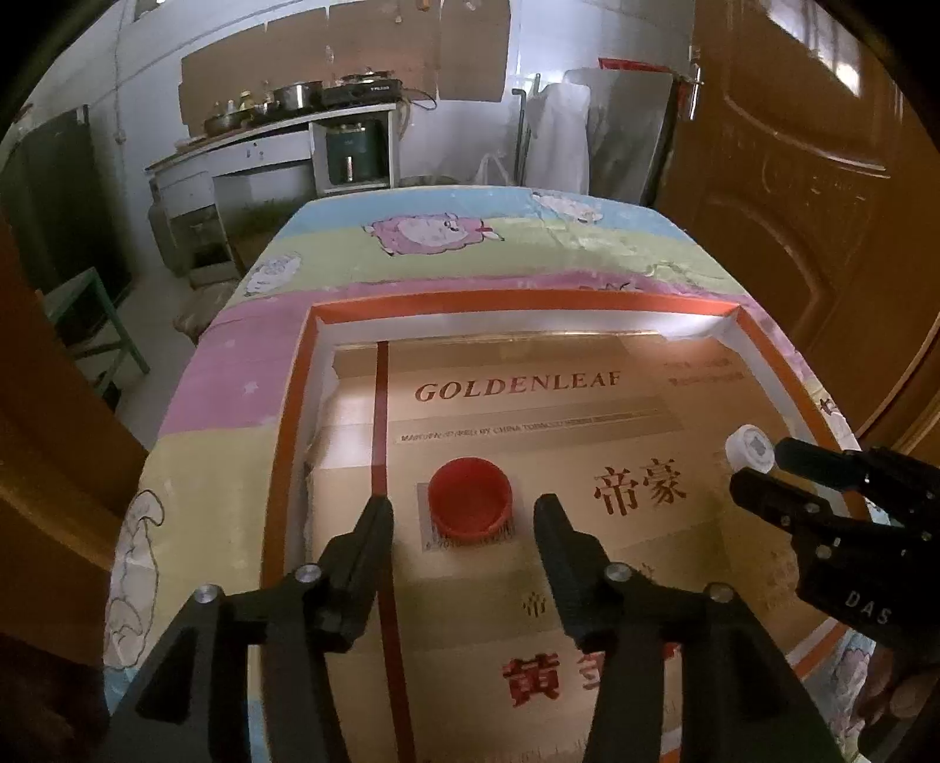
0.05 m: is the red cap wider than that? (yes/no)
no
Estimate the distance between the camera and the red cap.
0.129 m from the camera.
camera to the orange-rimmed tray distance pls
Approximately 0.141 m.
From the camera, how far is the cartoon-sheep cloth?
It's about 0.313 m away.
